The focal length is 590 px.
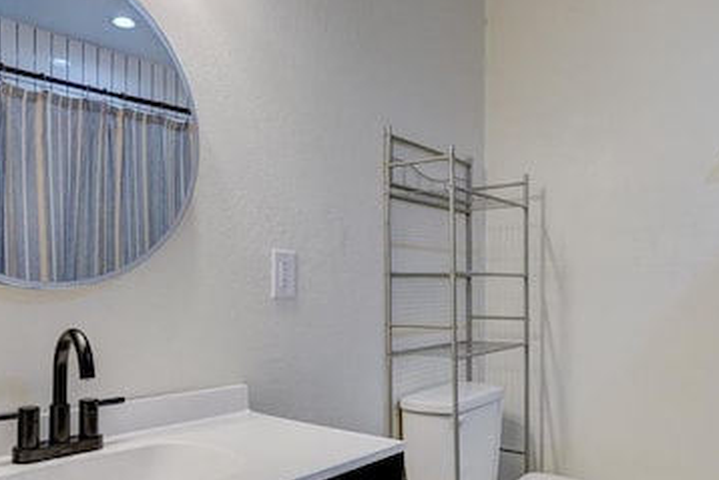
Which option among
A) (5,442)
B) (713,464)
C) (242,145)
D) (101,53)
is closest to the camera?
(5,442)

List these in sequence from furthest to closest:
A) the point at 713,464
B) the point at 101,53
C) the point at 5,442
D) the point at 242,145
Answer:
the point at 713,464
the point at 242,145
the point at 101,53
the point at 5,442

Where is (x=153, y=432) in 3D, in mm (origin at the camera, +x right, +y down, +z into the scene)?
(-413, 388, 1152)

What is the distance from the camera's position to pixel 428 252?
212 cm

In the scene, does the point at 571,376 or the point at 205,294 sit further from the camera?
the point at 571,376

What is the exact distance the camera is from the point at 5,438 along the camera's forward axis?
965 millimetres

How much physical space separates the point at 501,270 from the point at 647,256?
547 millimetres

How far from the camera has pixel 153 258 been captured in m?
1.24

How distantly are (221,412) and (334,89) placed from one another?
0.96 metres

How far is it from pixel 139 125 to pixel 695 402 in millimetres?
1865

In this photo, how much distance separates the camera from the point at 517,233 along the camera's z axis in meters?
2.36

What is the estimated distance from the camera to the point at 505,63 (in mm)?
2461

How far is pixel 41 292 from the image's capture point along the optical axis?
106 centimetres

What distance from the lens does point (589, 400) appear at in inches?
83.4

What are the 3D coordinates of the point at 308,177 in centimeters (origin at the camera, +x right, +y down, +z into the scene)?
(-14, -16, 163)

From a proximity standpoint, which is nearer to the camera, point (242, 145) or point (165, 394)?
point (165, 394)

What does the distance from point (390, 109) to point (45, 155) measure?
1.12 m

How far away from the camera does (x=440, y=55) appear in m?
2.23

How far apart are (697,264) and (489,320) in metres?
0.75

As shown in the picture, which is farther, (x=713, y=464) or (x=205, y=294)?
(x=713, y=464)

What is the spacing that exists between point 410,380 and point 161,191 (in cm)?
108

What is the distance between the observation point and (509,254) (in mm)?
2370

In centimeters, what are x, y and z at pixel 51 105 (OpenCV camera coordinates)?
(-57, -24, 113)
